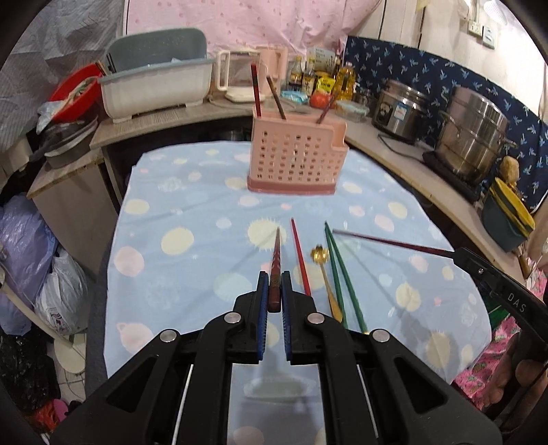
- Which sits closer to the camera, the spot at pixel x=327, y=256 or the spot at pixel x=270, y=101, in this frame? Format: JSON
- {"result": "spot at pixel x=327, y=256"}
- depth check: the spot at pixel x=422, y=149 vs the spot at pixel x=339, y=355, which is farther
Format: JSON
- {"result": "spot at pixel x=422, y=149"}
- Work out whether the spot at pixel x=418, y=152 or the spot at pixel x=129, y=238 is the more distant one. Format: JSON
- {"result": "spot at pixel x=418, y=152"}
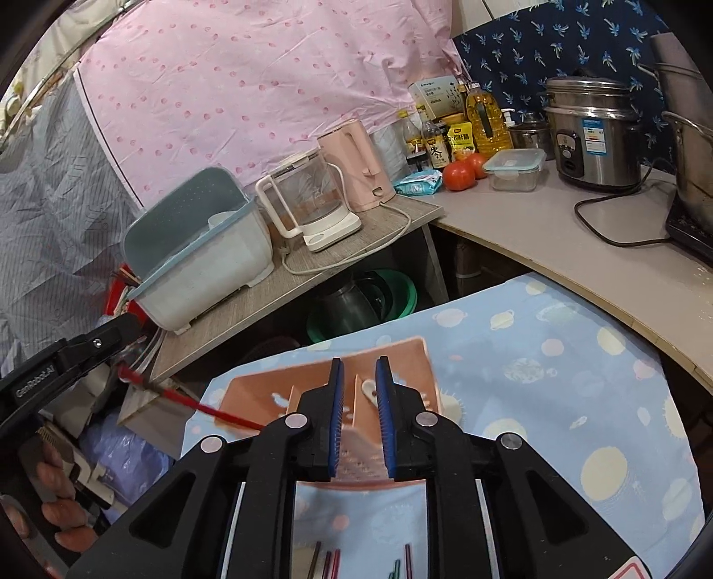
- Which sits closer to the camera, the spot at pixel x=540, y=395 or the spot at pixel x=336, y=342, in this frame? Format: JSON
- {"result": "spot at pixel x=540, y=395"}
- depth check: the spot at pixel x=148, y=202 vs the spot at pixel x=374, y=509, which is farther
Format: JSON
- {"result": "spot at pixel x=148, y=202"}
- Work out whether the spot at pixel x=362, y=528 or the spot at pixel x=260, y=235 is the more distant one. Format: JSON
- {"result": "spot at pixel x=260, y=235"}
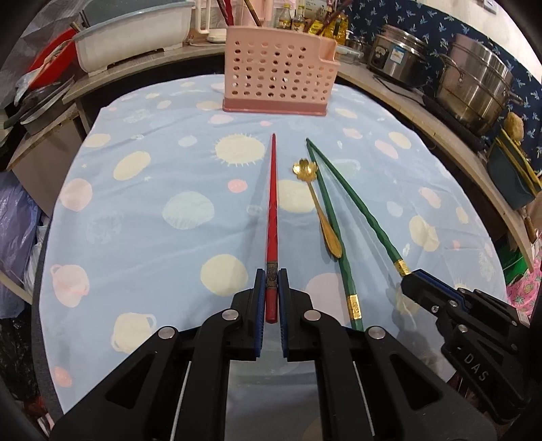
- Which sits closer to the camera, the spot at pixel x=276, y=133 or the spot at pixel x=355, y=217, in this frame? Format: JSON
- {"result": "spot at pixel x=355, y=217"}
- depth check: the spot at pixel x=377, y=215 vs the spot at pixel x=121, y=323, which is farther
Format: JSON
- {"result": "spot at pixel x=377, y=215"}
- Work out whether the spot at pixel x=134, y=178 or the spot at pixel x=231, y=123 is the more distant one. Format: JSON
- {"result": "spot at pixel x=231, y=123"}
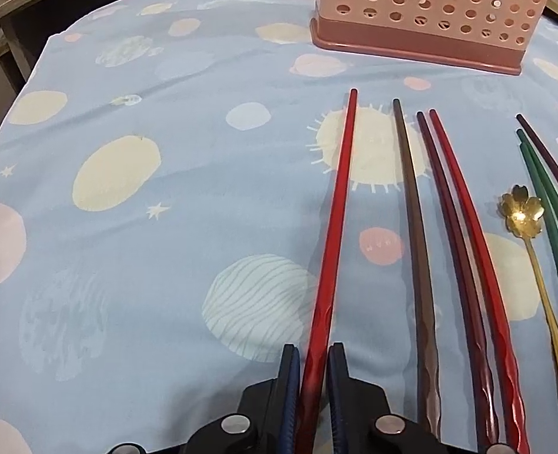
- Which sits closer to the camera, the spot at pixel x=496, y=307 or the spot at pixel x=93, y=175, in this frame? Format: JSON
- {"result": "spot at pixel x=496, y=307"}
- depth check: the spot at pixel x=24, y=434 vs the spot at pixel x=475, y=8, which is farther
Format: JSON
- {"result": "spot at pixel x=475, y=8"}
- Work out whether the spot at pixel x=521, y=119 or the spot at pixel x=496, y=49 is the more distant one. Format: JSON
- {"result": "spot at pixel x=496, y=49"}
